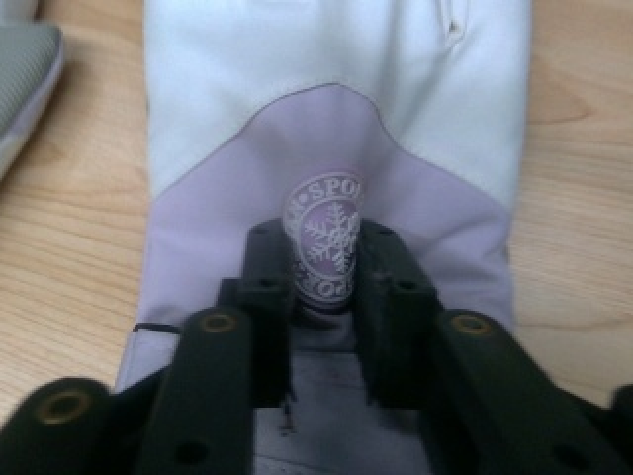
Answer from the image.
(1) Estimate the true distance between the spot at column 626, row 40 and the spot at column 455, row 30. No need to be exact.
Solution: 8 cm
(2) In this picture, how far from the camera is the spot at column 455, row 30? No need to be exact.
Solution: 12 cm
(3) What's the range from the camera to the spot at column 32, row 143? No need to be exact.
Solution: 14 cm
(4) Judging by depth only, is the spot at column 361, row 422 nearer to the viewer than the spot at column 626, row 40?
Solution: Yes
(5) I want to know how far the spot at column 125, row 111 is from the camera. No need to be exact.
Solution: 15 cm
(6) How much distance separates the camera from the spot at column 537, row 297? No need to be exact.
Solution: 13 cm
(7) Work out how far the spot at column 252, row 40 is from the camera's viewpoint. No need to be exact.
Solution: 9 cm
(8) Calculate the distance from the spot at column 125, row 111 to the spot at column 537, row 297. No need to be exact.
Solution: 14 cm
